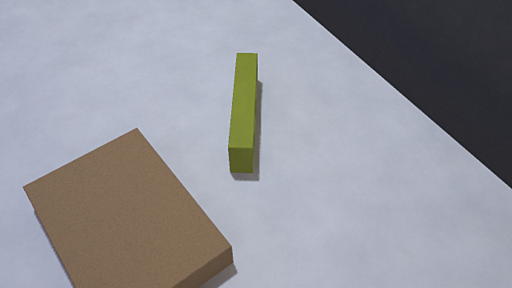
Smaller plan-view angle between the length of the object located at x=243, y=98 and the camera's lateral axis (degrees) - 88°
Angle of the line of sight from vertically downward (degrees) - 39°
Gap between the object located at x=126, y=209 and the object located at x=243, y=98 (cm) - 6 cm
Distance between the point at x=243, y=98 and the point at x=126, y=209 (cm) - 19 cm
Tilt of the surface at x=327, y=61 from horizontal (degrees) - 0°
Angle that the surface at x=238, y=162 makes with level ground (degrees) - 90°
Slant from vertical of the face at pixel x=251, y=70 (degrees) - 89°
